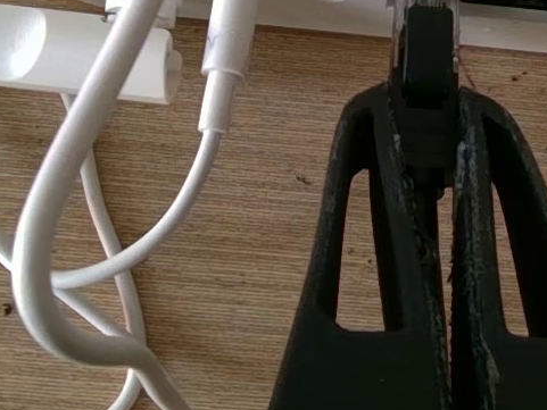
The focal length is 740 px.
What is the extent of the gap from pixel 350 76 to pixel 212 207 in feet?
0.127

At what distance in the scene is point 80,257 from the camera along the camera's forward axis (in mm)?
150

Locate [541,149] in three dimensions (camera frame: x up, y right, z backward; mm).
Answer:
(11, 55, -145)

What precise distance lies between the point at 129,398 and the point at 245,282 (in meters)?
0.029

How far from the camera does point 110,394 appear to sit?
0.475 ft

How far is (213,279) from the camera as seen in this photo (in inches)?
5.75

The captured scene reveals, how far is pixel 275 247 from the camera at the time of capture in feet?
0.480

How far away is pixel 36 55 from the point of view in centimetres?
12.9

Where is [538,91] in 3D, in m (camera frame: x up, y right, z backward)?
(0.024, 0.055, -0.147)

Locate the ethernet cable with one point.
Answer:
(423, 55)

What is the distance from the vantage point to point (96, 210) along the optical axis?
14.9 cm

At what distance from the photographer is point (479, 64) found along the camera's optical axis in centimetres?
14.9

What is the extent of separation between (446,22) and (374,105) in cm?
1.9

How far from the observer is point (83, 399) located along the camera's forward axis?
0.144m
